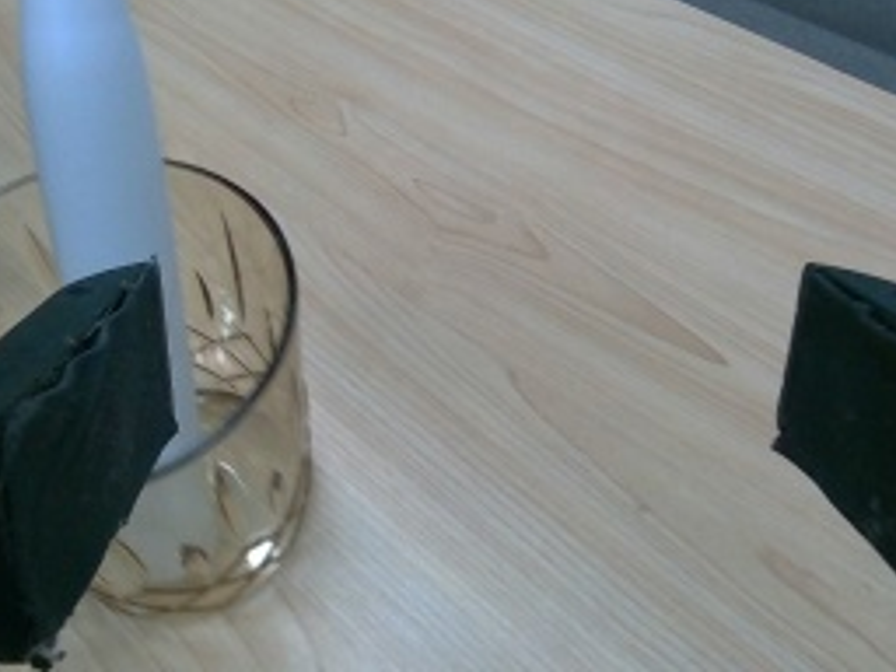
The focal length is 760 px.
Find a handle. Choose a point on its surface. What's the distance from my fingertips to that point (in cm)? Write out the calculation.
Where the fingertips would meet: at (471, 295), depth ≈ 11.2 cm
Handle: at (85, 96), depth ≈ 13.8 cm
Forward = object depth − fingertip depth = 13.8 − 11.2 = 2.6 cm
Right of the fingertips ≈ -6.8 cm
Down from the fingertips ≈ -3.5 cm
Straight-line distance = √(forward² + right² + down²) = √(2.6² + (-6.8)² + (-3.5)²) = 8.1 cm
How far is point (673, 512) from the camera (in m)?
0.227
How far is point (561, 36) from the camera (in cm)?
36.8
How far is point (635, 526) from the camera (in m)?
0.224
